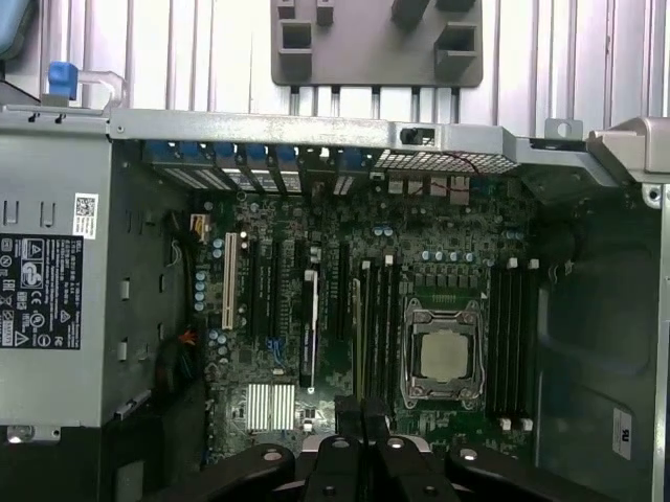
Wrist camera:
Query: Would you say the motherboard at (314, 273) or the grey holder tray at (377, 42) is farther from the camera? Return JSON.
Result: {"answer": "grey holder tray"}
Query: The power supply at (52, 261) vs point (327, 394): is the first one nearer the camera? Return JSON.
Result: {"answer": true}
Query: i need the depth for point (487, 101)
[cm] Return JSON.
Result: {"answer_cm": 41.1}
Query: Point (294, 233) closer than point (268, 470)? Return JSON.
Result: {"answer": false}
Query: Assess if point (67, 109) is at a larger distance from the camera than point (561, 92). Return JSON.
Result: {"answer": false}
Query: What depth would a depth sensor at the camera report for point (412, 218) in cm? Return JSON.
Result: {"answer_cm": 38.7}
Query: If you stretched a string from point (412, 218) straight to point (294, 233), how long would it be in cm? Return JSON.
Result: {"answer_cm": 11.1}
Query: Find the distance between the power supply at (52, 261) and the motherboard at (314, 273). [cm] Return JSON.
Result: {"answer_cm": 16.7}
